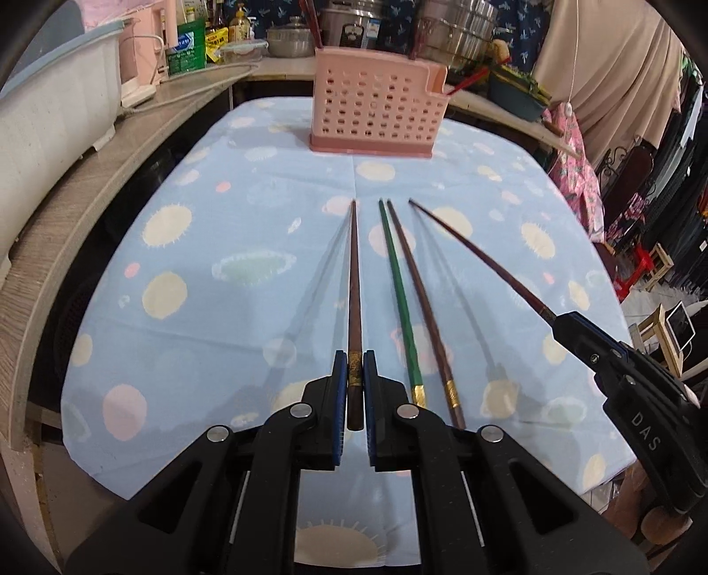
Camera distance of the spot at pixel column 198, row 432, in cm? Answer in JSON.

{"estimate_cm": 14.4}

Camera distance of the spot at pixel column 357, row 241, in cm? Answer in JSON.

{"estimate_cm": 25.3}

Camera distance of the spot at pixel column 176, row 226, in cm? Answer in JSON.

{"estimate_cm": 23.8}

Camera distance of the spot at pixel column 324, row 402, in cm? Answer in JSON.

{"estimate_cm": 8.2}

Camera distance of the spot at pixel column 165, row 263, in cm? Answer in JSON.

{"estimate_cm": 21.2}

